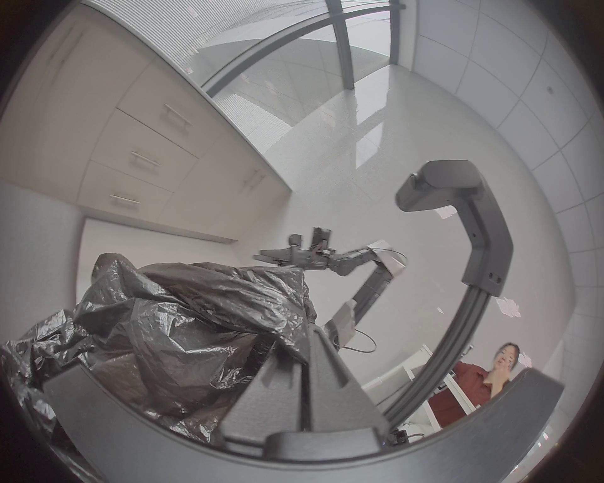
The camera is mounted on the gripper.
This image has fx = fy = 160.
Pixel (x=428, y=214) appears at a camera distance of 40.2 in.
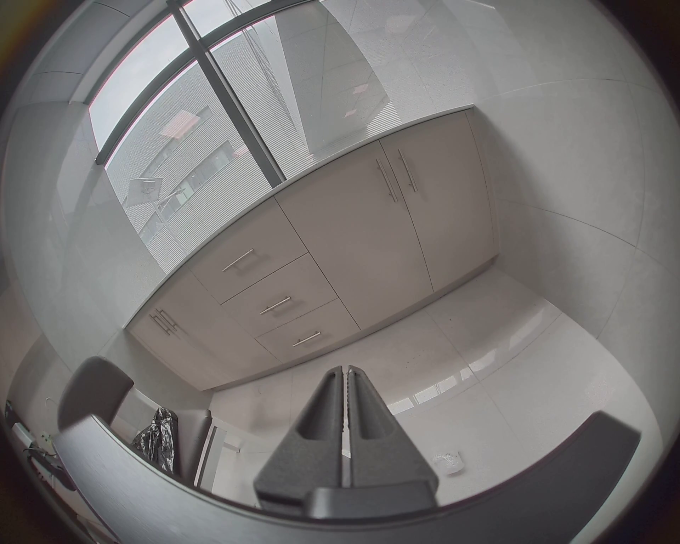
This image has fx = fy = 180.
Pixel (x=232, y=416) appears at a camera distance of 32.5 in.
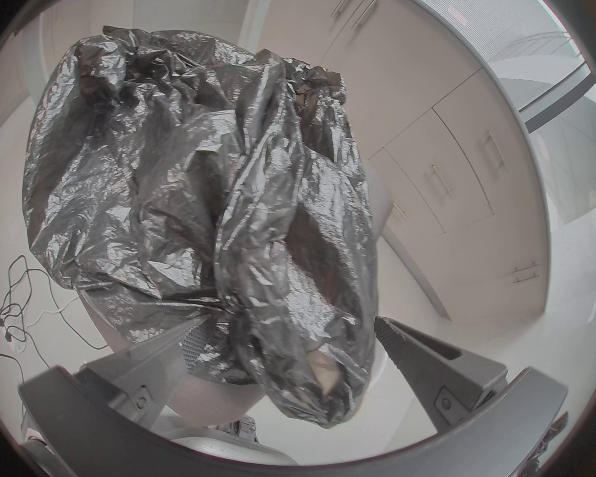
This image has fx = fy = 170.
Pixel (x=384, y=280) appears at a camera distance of 32.6 in.
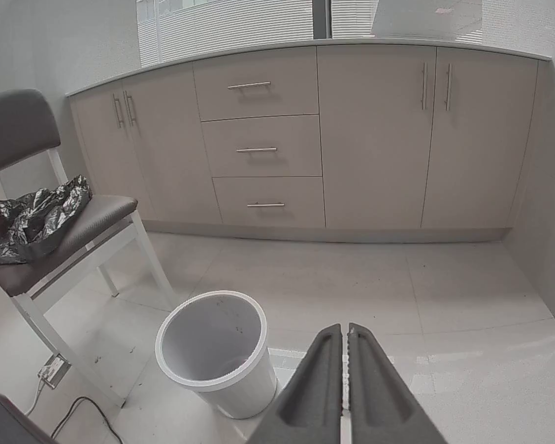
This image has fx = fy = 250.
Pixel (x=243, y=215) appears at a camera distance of 42.8 in.
